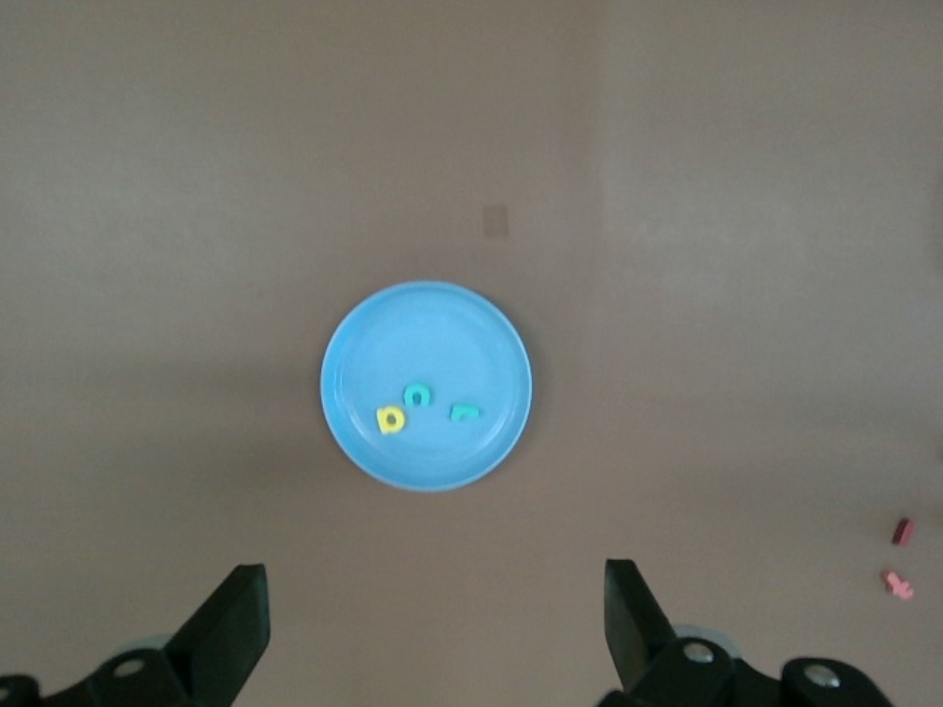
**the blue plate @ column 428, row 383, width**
Approximately 19.7 centimeters

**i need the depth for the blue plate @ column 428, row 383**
Approximately 55.6 centimeters

